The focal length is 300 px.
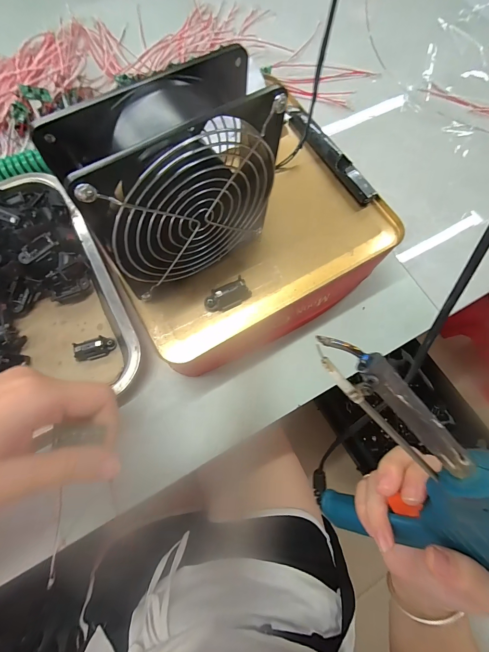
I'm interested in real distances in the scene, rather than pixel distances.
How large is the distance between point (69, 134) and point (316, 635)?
1.677 ft

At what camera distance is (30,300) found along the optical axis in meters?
0.285

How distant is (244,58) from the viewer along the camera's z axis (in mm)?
161

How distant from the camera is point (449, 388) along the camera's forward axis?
35.58 inches

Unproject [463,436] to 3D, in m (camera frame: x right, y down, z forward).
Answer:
(0.657, 0.331, 0.890)

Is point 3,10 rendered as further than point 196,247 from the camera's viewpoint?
Yes

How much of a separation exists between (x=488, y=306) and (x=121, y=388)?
47.14 inches

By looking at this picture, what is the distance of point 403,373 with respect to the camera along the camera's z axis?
3.118 ft

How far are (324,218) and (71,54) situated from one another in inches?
16.47

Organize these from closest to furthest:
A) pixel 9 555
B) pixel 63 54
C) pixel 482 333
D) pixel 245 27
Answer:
pixel 9 555, pixel 63 54, pixel 245 27, pixel 482 333

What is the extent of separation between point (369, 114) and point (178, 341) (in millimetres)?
405

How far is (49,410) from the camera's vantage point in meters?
0.155

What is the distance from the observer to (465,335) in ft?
3.602

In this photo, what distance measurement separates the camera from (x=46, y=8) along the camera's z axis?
1.617ft

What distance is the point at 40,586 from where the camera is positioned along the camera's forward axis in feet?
1.953

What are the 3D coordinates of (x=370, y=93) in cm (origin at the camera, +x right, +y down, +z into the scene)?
(17.4, -32.1, 40.9)

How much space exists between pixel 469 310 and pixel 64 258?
125.3 cm

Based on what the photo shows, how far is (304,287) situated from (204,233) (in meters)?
0.093

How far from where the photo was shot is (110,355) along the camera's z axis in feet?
0.919

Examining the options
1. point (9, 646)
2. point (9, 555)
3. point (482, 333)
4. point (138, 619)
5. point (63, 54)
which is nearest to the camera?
point (9, 555)

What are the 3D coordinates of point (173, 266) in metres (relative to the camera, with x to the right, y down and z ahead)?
(-0.051, -0.042, 0.210)
